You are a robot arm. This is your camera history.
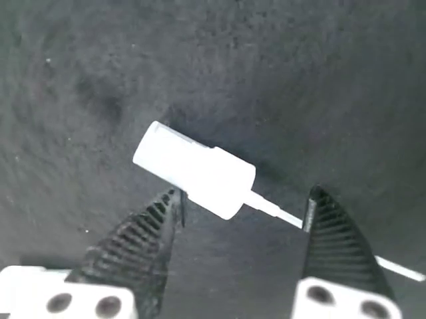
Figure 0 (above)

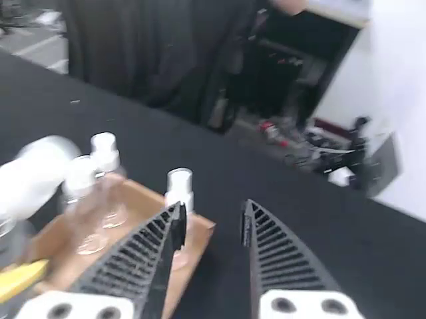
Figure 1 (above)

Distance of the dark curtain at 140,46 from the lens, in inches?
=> 27.1
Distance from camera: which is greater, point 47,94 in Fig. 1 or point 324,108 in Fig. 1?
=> point 324,108 in Fig. 1
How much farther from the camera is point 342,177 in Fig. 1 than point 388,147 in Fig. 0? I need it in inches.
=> 41.1
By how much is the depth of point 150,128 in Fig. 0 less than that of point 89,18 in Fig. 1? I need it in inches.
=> 20.9
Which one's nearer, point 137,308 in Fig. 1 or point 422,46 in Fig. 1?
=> point 137,308 in Fig. 1
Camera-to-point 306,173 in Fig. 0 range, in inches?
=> 4.9
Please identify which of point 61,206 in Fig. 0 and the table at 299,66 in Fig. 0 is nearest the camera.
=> table at 299,66 in Fig. 0
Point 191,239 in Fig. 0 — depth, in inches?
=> 5.8
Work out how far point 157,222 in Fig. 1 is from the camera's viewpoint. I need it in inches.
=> 4.5
